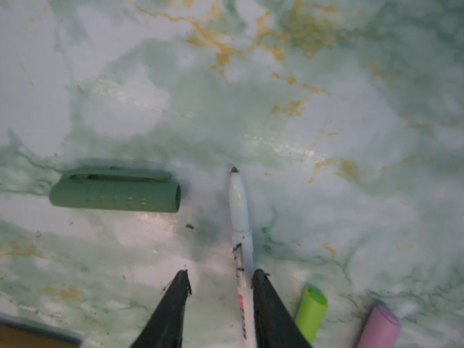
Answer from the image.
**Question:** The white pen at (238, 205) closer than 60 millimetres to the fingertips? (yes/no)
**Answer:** yes

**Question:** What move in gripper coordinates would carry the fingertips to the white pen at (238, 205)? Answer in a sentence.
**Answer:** The gripper should go 0.4 inches to the right, 1.3 inches up and 0.5 inches forward.

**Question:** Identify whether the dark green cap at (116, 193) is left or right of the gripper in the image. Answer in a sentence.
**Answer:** From the hand's current position, the dark green cap at (116, 193) is to the left.

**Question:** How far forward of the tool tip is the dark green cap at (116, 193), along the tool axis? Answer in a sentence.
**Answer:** The gripper's remaining advance to be level with the dark green cap at (116, 193) is 0.4 inches.

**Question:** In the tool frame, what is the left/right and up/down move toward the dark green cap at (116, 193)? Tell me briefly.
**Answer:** You'd move 1.7 inches to the left and 1.6 inches up.

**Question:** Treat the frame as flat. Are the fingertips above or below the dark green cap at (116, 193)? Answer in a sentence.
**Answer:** In the frame, the fingertips are below the dark green cap at (116, 193).

